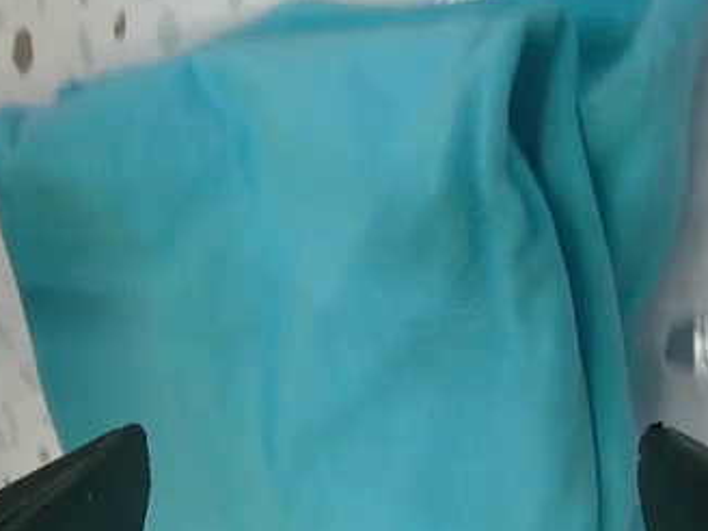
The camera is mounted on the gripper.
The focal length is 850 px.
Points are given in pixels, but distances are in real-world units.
distance from point <199, 301> to point <460, 529> is roughly 12 cm
The distance between the camera and point <396, 145> comes out to 19 cm.
Of point <320, 387> and point <199, 301>, nearest the camera position is point <320, 387>.
The distance between the camera and point <50, 121> comes out to 27 cm.
The z-distance from the camera to point <33, 115> is 28 cm.
